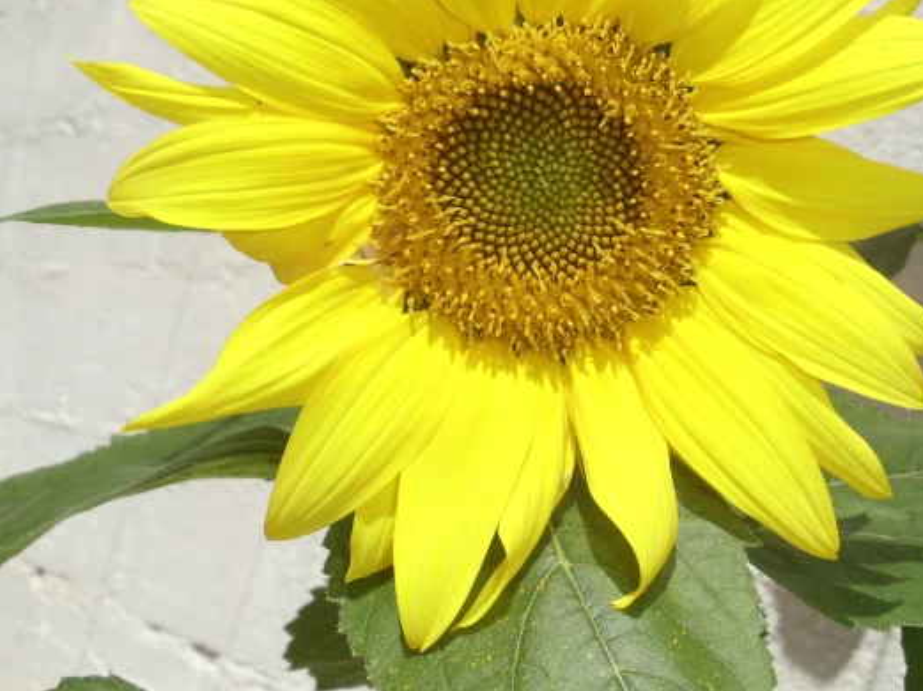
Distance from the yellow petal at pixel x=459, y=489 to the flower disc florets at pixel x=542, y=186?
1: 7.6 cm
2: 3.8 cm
1
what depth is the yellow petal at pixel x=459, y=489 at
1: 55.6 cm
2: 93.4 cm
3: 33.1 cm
3
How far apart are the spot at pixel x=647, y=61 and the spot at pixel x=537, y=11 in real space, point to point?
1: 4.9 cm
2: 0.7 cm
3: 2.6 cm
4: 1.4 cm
3
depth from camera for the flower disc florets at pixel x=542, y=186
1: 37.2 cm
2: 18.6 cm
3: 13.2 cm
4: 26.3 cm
1
